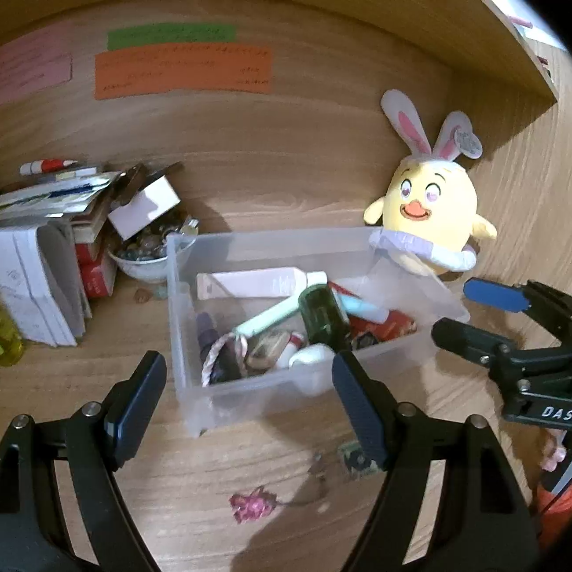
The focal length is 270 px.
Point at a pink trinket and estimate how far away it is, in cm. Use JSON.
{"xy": [252, 506], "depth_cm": 13.8}
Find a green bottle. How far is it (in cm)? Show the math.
Location: (323, 319)
Edge pixels: (304, 325), (344, 313)
Span in pixels = sqrt((344 - 304)**2 + (325 - 313)**2) = 42 px
Real span ~ 3.7 cm
Distance from the camera = focal length * real span / span in pixels = 270 * 3.7 / 42 = 23.8 cm
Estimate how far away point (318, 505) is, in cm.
14.0
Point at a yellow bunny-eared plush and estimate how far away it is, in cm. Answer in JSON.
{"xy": [428, 216], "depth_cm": 28.9}
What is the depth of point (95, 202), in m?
0.226
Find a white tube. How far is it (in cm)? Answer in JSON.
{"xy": [250, 284], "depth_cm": 28.7}
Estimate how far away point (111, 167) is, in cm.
27.6
